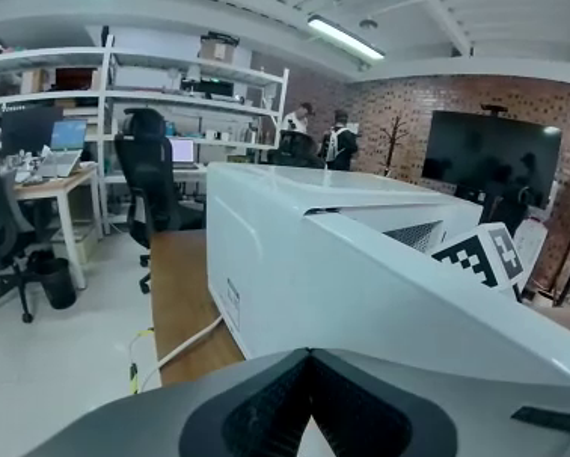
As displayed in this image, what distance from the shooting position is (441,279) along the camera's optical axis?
8.0 centimetres

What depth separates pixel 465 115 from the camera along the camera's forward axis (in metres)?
1.604

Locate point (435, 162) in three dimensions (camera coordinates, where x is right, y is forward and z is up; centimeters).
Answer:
(147.8, 192.6, 67.5)

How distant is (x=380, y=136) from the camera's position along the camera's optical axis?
3323 mm

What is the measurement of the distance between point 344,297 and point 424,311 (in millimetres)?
46

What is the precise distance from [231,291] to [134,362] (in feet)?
3.623

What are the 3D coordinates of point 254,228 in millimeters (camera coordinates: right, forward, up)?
(-29, 214, 0)

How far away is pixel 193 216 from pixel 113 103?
1951 millimetres

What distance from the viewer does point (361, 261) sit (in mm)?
105

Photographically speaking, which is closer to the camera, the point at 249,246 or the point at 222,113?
the point at 249,246

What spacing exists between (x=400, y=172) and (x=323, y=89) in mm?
2618

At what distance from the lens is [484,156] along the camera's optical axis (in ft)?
5.033

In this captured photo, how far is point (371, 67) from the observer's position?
11.017 feet

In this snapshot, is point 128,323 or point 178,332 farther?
point 128,323

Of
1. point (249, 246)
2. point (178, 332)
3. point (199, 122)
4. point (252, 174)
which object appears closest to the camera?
point (249, 246)

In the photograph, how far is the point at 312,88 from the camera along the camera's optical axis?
4504 mm

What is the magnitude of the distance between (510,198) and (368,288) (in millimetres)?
1941

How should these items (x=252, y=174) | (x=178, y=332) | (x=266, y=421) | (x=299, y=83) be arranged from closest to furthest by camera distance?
(x=266, y=421) < (x=252, y=174) < (x=178, y=332) < (x=299, y=83)

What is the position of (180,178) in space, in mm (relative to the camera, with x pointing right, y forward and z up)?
(-997, 2068, 469)

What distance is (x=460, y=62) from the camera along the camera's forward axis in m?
2.081

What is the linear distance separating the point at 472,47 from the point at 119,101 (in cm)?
443.6

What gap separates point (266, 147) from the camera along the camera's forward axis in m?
2.624

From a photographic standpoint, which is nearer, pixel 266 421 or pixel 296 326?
pixel 266 421
